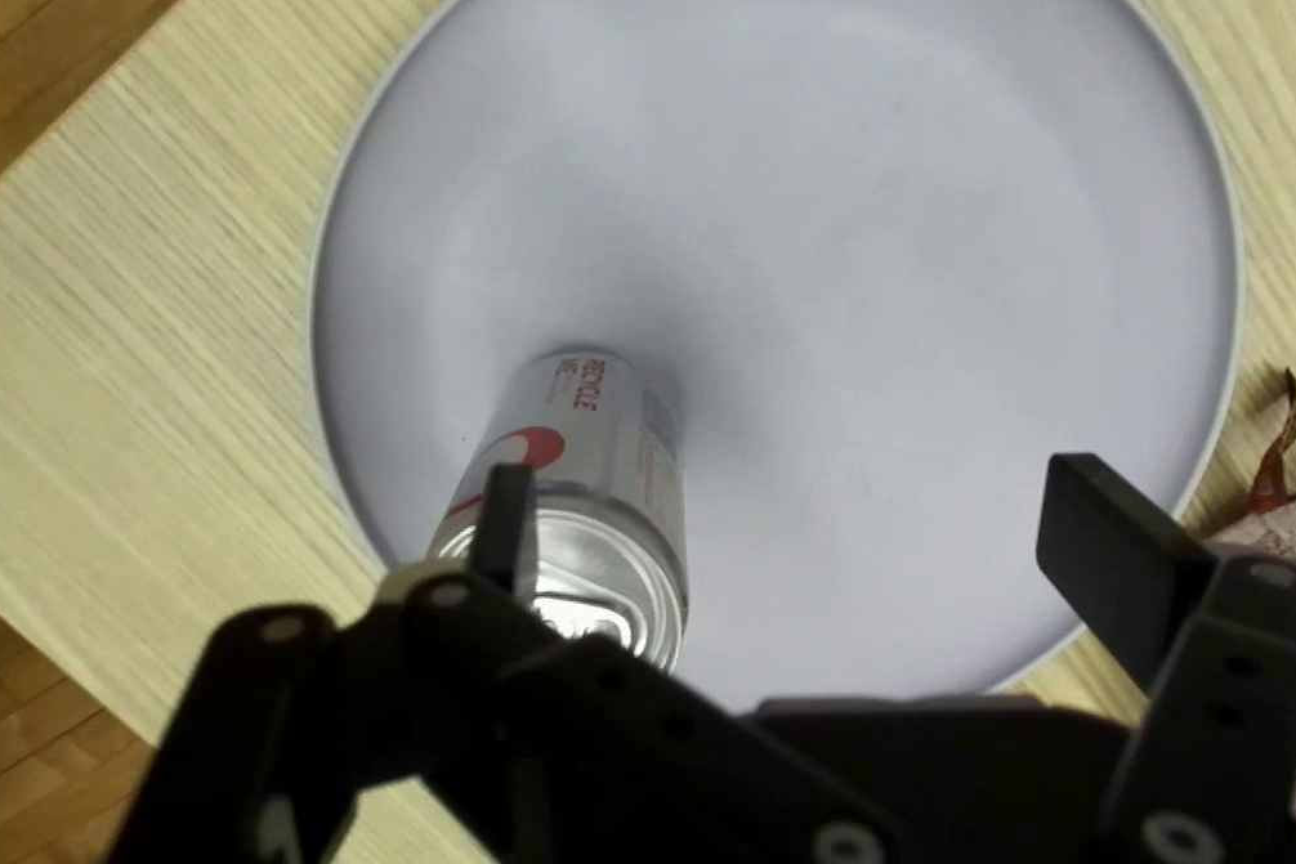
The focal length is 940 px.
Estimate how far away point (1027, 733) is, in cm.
9.0
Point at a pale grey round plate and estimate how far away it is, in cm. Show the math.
Position in the image: (875, 260)
Endpoints: (311, 321), (1237, 321)
Apparent size = 1237 - 311 = 926 px
True size: about 26.2 cm
Distance from the camera = focal length * true size / apparent size = 940 * 26.2 / 926 = 26.6 cm
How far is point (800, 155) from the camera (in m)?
0.26
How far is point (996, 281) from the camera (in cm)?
27.4
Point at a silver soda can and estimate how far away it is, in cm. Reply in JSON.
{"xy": [604, 452], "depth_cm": 20.8}
